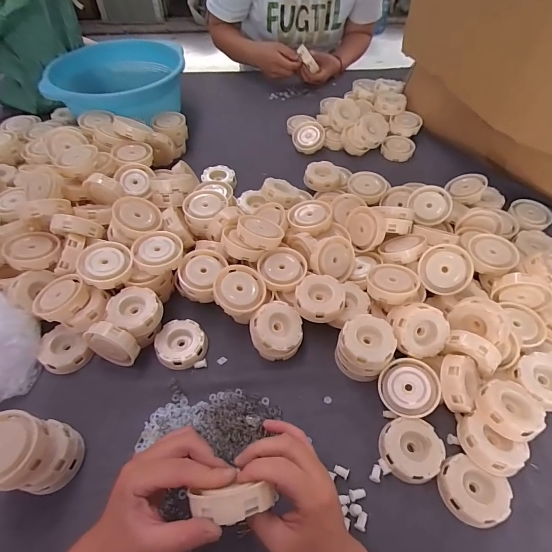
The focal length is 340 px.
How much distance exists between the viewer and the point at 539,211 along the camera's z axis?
0.606 metres

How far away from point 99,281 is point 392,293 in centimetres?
37.9

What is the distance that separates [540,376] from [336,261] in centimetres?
28.3

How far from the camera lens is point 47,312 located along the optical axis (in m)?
0.422

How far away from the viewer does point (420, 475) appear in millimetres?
355

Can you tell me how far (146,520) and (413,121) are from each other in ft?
2.668

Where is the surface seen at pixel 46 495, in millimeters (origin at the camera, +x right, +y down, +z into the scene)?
(-246, 237, 350)

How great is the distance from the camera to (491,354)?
0.398 m

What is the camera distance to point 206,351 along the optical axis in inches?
17.87

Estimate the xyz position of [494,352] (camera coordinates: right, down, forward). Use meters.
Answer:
(0.255, 0.091, 0.400)

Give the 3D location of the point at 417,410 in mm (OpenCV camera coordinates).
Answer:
(164, 156, 390)

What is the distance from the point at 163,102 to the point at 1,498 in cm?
74.5

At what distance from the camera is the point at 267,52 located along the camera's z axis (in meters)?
0.854

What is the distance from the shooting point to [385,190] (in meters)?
0.622

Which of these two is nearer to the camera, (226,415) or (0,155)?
(226,415)

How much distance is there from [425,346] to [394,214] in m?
0.211

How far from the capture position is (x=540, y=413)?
37.2 centimetres

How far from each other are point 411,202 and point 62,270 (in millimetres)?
542

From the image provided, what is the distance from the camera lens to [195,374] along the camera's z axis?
1.429 ft

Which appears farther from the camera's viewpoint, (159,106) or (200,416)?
(159,106)

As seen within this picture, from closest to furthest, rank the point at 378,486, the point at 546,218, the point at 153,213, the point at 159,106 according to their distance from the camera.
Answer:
the point at 378,486, the point at 153,213, the point at 546,218, the point at 159,106

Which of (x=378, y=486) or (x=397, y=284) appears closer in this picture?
(x=378, y=486)

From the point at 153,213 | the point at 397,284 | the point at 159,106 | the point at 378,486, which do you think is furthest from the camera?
the point at 159,106
